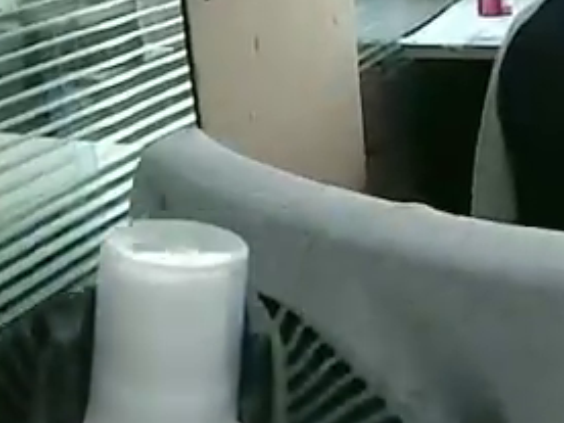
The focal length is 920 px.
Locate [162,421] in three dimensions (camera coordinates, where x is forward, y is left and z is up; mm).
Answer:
(126, 16, -29)

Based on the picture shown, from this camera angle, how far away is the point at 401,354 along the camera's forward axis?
0.541 meters

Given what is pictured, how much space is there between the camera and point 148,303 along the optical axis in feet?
0.401

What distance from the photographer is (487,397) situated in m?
0.530

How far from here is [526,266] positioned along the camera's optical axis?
0.489 metres

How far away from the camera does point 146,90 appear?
1107 mm

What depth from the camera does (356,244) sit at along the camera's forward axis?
0.530 meters

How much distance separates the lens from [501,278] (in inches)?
19.53

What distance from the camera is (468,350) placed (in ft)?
1.710

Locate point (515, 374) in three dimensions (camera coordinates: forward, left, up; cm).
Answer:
(51.6, -12.6, -8.8)

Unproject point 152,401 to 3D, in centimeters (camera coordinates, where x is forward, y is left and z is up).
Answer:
(12.6, 1.8, -2.6)

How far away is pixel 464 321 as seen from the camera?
20.29 inches
